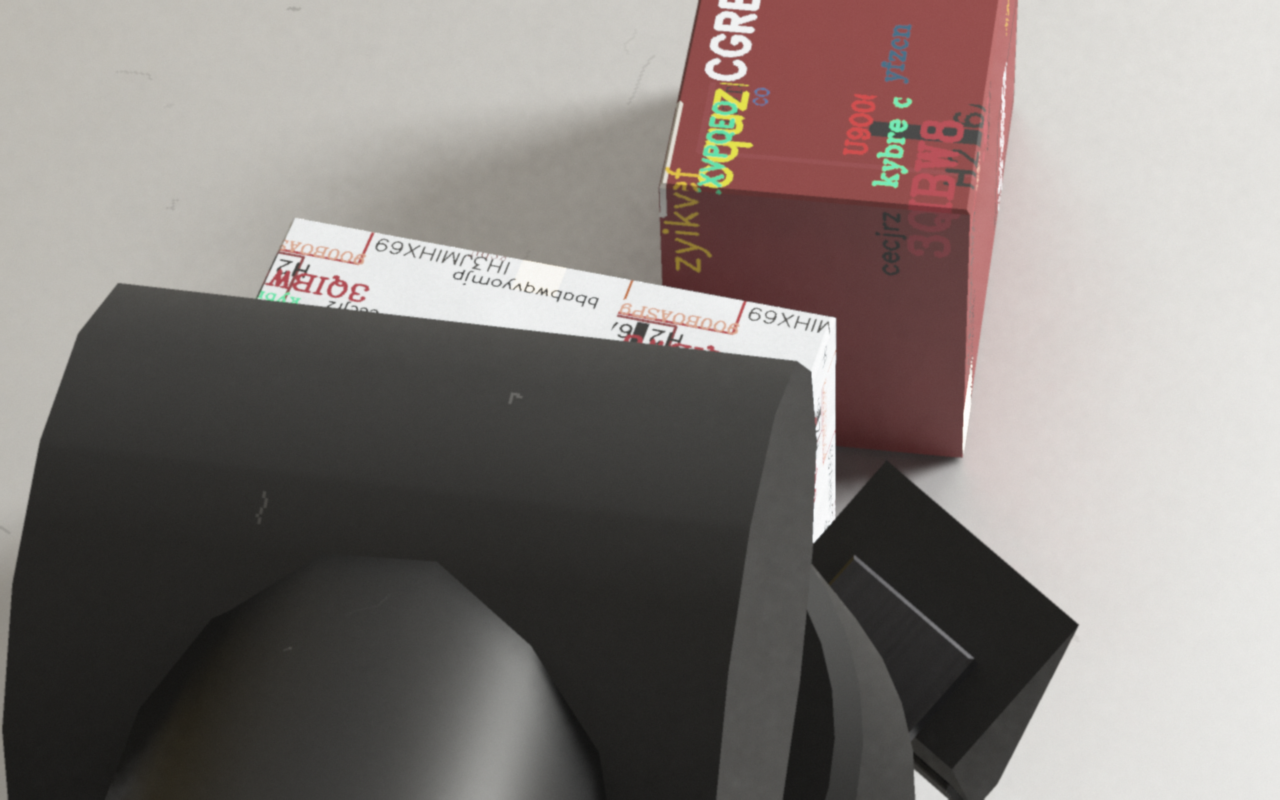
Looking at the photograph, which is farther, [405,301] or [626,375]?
[405,301]

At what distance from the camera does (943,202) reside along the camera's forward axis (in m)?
1.013

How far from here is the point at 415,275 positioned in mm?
1005

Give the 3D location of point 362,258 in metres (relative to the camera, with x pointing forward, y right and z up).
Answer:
(1.008, -0.058, 0.030)

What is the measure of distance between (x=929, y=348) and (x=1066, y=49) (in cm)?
14.0

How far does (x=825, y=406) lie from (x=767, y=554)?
500 mm

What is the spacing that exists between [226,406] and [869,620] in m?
0.206

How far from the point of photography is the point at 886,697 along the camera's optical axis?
615 mm

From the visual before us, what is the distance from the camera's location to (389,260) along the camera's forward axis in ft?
3.306

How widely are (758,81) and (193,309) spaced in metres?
0.533

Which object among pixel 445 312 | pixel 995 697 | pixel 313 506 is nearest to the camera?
pixel 313 506

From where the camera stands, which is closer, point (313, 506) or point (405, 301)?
point (313, 506)

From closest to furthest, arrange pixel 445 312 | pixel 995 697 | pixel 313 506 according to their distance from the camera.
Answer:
1. pixel 313 506
2. pixel 995 697
3. pixel 445 312

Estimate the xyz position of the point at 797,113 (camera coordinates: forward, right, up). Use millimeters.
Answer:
(1032, 34, 61)

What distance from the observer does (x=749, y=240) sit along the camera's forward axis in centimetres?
102.6

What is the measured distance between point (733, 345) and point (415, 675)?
20.40 inches

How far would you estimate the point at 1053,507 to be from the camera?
105.7 cm

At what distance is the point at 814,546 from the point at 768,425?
0.205 metres

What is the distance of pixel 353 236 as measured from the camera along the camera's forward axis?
1.013 metres

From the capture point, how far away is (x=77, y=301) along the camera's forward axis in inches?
43.62

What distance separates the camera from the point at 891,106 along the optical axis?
1.033 meters

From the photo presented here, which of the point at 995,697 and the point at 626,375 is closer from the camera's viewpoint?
the point at 626,375

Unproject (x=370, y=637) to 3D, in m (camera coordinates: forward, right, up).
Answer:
(0.478, -0.027, -0.023)
